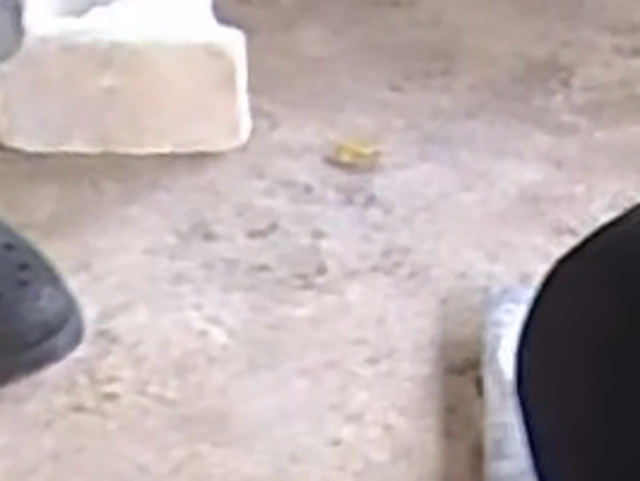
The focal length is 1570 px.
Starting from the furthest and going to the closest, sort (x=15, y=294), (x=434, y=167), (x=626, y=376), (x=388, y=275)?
(x=434, y=167) → (x=388, y=275) → (x=15, y=294) → (x=626, y=376)

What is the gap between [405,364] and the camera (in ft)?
3.541

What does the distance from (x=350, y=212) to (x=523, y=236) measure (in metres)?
0.139

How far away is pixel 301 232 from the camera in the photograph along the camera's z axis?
1.213 meters

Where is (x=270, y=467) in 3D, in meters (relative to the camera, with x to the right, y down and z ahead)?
(-0.030, 0.140, 0.962)

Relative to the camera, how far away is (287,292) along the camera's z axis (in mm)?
1127

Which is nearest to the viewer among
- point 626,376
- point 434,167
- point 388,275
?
point 626,376

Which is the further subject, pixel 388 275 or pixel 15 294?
pixel 388 275

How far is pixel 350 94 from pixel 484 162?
0.464 feet

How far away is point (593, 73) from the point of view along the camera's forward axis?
4.981ft

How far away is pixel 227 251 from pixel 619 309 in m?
0.686

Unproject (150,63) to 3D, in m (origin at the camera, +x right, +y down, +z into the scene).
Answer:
(-0.128, -0.134, 1.203)

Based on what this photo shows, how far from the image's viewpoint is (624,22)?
5.281ft

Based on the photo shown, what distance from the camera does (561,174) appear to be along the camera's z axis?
4.390 ft

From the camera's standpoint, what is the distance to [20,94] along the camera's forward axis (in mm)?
1193

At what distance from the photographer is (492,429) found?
3.156 feet

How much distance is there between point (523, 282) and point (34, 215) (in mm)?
367

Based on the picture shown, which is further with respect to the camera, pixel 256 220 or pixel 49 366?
pixel 256 220

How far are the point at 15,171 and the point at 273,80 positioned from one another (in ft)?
0.877

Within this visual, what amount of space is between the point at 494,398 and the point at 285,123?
1.355ft

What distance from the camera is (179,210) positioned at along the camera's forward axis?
121.1 centimetres

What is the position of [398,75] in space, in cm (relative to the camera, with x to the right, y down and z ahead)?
(7.2, -15.2, 144.5)

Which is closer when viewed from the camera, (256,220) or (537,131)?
(256,220)
